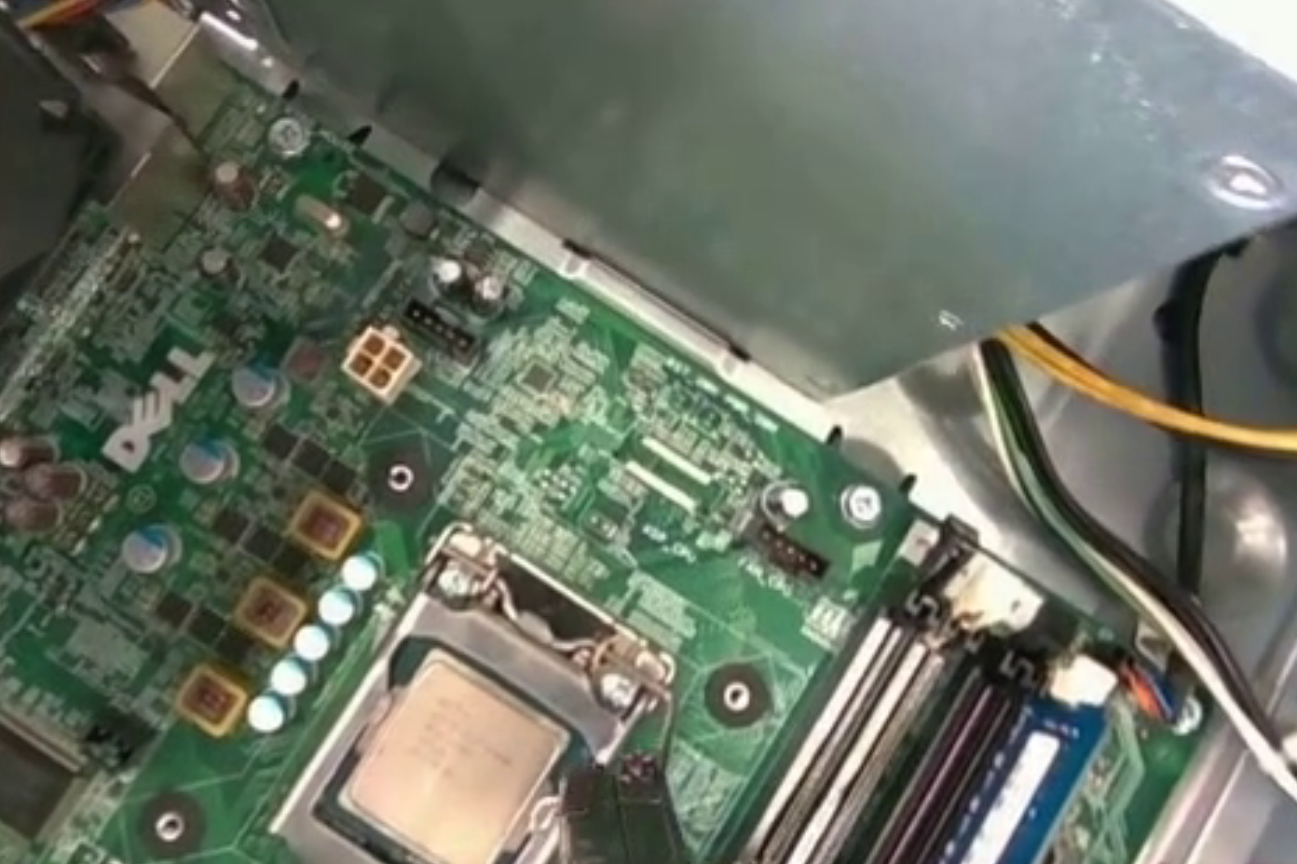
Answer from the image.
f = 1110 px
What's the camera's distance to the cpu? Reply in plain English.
Somewhere near 20.3 cm.
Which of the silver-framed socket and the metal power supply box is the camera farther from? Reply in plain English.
the silver-framed socket
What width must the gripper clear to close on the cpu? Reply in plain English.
Close to 3.1 cm.
